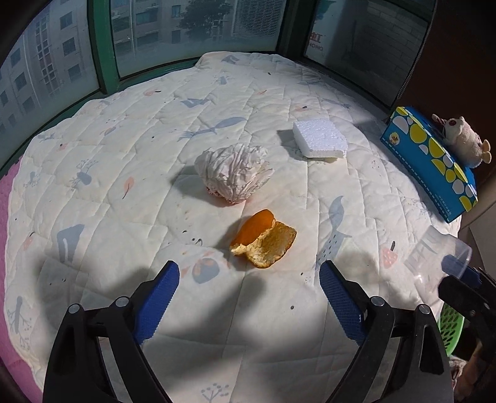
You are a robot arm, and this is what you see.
Operator: If the camera pans steadily, which direction, right or left, keeps the white quilted cloth @ x=124, y=186 in view the longest?
Robot: left
Operator: If the robot must leave behind whichever item appears nearer the top of the photo, which of the white foam block @ x=319, y=138 or the orange peel does it take?
Robot: the orange peel
Operator: Reading this image like a line of English text, which would you reach first, the crumpled paper ball or the white foam block @ x=319, y=138?
Robot: the crumpled paper ball
Operator: Suppose wrapping paper unrolled sideways across the frame reached the white foam block @ x=319, y=138 first and the crumpled paper ball second. Which edge, left or right, did it start at?
Robot: right
